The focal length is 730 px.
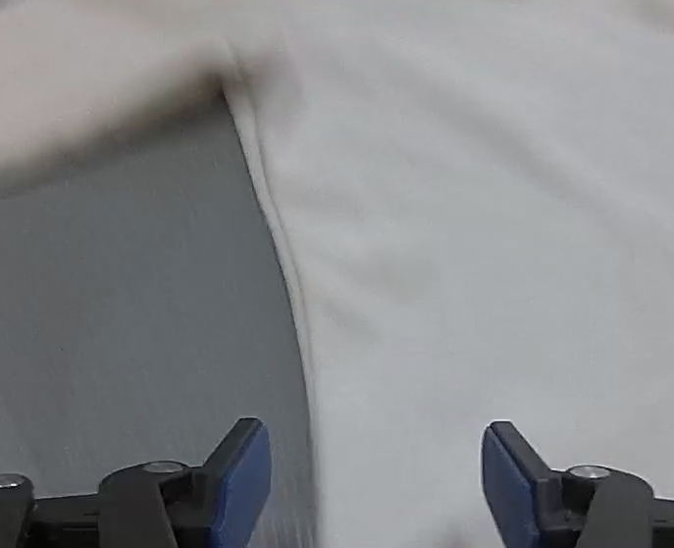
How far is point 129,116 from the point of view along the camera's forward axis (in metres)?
0.322

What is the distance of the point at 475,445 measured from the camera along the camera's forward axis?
0.804 ft

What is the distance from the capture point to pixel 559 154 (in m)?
0.313

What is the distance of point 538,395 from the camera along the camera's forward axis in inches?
10.01

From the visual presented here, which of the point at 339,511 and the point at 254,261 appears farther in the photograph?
the point at 254,261

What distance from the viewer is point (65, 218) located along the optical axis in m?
0.293

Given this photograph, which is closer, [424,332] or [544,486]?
[544,486]

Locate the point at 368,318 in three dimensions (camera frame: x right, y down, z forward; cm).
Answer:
(1.1, 1.6, 26.9)

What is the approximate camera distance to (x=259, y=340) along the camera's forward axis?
0.876 ft

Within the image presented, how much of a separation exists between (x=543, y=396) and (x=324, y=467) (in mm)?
83

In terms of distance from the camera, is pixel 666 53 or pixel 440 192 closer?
pixel 440 192

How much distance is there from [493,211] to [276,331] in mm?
103

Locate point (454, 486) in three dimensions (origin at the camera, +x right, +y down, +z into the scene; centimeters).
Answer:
(3.9, 7.2, 23.7)

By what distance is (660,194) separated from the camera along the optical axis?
0.304 metres

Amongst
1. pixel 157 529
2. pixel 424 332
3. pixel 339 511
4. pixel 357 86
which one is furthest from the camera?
pixel 357 86

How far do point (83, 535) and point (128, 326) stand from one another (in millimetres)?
187

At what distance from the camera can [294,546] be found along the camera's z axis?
0.747 ft

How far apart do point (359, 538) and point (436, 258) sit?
0.112 m

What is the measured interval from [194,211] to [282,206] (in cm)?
3.6

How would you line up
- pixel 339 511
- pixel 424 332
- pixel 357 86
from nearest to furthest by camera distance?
pixel 339 511, pixel 424 332, pixel 357 86

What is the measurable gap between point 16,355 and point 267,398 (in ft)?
0.326

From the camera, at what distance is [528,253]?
0.286 meters

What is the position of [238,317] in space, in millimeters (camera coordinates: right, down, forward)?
(-37, 16, 271)
